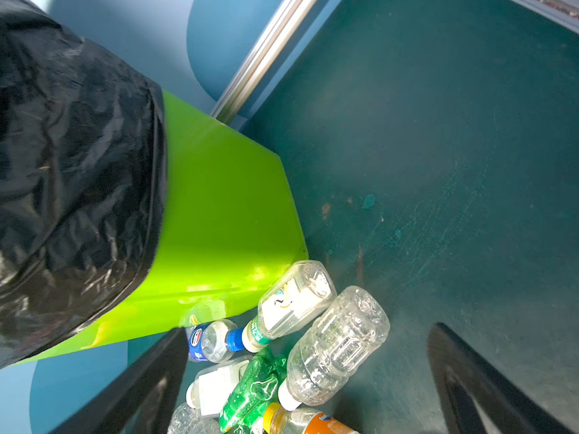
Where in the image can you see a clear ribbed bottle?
(334, 349)

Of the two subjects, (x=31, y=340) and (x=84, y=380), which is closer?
(x=31, y=340)

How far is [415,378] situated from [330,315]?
10.1cm

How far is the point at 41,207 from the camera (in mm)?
162

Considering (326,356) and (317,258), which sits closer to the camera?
(326,356)

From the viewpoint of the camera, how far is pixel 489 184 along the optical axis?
0.228m

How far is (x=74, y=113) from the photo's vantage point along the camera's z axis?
193mm

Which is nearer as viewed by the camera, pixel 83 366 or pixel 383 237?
pixel 383 237

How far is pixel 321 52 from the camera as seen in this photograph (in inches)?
16.36

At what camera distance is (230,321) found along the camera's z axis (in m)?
0.445

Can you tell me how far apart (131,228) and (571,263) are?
0.348 meters

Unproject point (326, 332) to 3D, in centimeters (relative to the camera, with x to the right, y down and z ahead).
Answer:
(4.0, 11.2, 26.4)

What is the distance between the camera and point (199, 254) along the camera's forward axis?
240mm

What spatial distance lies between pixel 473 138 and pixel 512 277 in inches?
5.10

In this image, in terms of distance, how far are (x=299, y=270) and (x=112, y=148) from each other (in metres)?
0.220

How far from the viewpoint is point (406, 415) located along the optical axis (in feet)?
0.837

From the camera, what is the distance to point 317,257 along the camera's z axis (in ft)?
1.175

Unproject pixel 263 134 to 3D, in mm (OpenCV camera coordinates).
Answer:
(-52, -161, 496)
